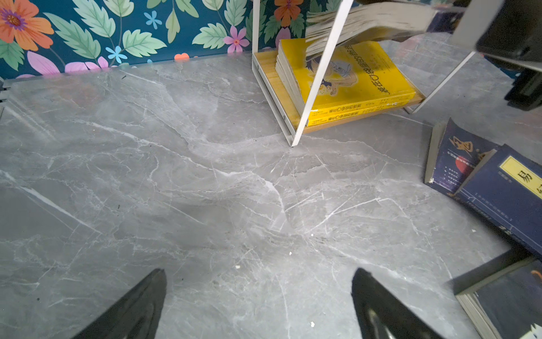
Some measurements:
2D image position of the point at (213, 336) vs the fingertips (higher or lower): Lower.
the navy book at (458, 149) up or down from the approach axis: Down.
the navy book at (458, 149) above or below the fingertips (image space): Above.
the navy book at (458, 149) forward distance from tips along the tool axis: 258 millimeters.
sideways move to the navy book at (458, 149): 364 millimeters to the right.
